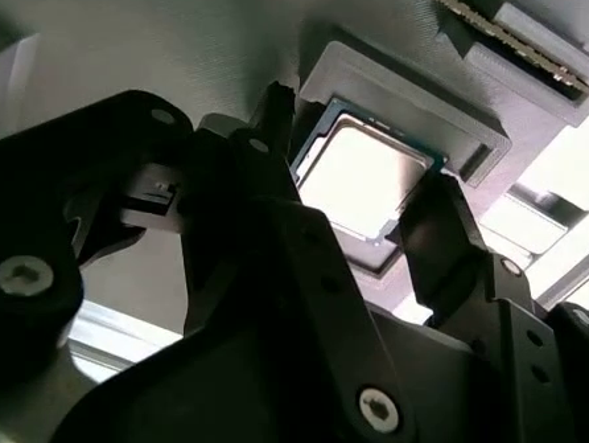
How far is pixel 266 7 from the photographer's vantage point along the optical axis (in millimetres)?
130

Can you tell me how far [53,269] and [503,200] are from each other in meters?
0.144

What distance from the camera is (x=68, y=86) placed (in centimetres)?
14.7

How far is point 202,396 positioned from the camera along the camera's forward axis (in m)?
0.065

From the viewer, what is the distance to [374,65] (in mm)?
127

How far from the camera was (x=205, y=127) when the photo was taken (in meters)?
0.117

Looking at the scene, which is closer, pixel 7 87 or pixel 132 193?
pixel 132 193

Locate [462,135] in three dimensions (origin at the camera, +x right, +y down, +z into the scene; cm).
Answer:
(4.6, -2.3, 14.0)

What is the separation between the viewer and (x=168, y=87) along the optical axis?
0.146 m

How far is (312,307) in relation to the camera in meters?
0.074

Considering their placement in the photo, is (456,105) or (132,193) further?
(456,105)

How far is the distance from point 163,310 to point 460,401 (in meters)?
0.143

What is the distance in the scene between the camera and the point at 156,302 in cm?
20.0

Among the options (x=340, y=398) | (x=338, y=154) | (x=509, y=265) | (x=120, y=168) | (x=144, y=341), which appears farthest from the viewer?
(x=144, y=341)

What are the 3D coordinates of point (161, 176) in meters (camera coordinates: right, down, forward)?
(-0.026, -0.009, 0.103)

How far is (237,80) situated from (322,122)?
27 millimetres

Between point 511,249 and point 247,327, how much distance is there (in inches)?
5.37

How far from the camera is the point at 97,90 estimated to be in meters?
0.148

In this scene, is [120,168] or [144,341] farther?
[144,341]

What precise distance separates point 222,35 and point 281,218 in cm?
7.0

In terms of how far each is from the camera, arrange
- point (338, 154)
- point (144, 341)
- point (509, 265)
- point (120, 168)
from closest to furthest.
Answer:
point (120, 168) < point (509, 265) < point (338, 154) < point (144, 341)

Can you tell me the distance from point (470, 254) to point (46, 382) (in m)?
0.092

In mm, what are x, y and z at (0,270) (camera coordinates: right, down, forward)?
(-37, 6, 67)
